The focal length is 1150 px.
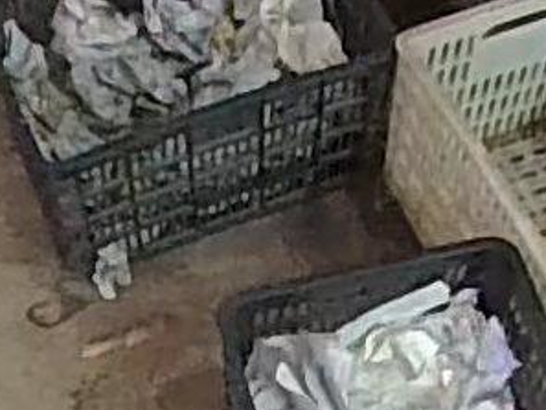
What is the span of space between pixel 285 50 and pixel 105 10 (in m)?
0.248

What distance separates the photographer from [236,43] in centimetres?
161.3

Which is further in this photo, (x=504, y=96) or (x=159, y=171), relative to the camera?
(x=504, y=96)

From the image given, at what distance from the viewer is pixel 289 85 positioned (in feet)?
4.905

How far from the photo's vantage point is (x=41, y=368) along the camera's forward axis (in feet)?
4.954

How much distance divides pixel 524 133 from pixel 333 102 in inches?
13.82

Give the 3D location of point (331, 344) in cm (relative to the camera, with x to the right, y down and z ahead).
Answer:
(6.7, 15.9, 131.6)

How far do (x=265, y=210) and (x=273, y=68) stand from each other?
0.646 ft

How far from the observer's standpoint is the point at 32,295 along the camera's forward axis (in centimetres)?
156.7

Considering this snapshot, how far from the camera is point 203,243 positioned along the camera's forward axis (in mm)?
1626

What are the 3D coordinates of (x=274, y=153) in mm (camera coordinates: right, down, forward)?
(2, -69, 1547)

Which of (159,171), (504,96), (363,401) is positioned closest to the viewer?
(363,401)

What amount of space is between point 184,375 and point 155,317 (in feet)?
0.311

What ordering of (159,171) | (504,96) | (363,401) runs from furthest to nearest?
1. (504,96)
2. (159,171)
3. (363,401)

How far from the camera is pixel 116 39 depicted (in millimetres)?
1544

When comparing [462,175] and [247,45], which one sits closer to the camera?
[462,175]

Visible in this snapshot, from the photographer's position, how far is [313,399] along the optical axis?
4.297ft

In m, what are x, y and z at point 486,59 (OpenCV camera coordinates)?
(0.279, -0.191, 1.538)

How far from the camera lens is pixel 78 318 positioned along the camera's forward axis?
1545 millimetres

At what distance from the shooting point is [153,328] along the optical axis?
1.546m

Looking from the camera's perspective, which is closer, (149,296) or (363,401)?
(363,401)

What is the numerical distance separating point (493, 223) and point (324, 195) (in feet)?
0.977

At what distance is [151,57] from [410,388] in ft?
1.873
